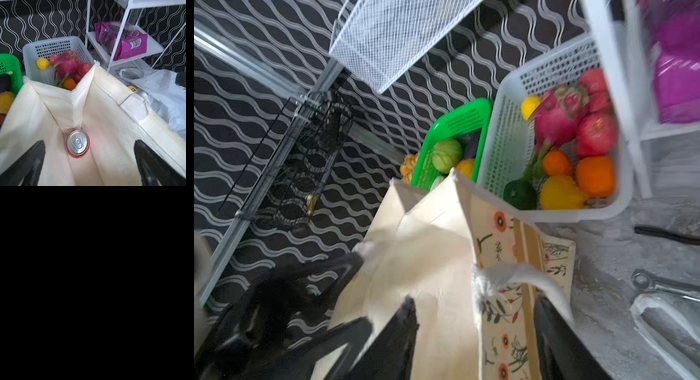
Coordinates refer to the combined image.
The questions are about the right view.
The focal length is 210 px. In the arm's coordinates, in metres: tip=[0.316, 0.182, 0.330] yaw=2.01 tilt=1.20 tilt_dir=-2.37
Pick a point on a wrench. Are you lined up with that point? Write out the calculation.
Wrench: at (678, 286)
Spot straight below the gripper: (617, 333)
Gap right in the image ~ 0.085 m
Gap up in the image ~ 0.045 m
Image right, in the arm's axes = (cos(yaw), sin(yaw)) = (cos(2.01), sin(2.01)) = (-0.425, 0.905)
Image up, in the arm's axes = (-sin(yaw), cos(yaw)) = (-0.905, -0.425)
Move = gap right * image right + gap up * image up = 0.085 * (-0.425, 0.905) + 0.045 * (-0.905, -0.425) = (-0.077, 0.058) m
Goal = tip + move = (0.316, 0.182) + (-0.077, 0.058) = (0.239, 0.240) m
Distance to move = sqrt((-0.077)**2 + 0.058**2) = 0.096 m
Lined up (within 0.02 m)? 0.096 >= 0.02, so no
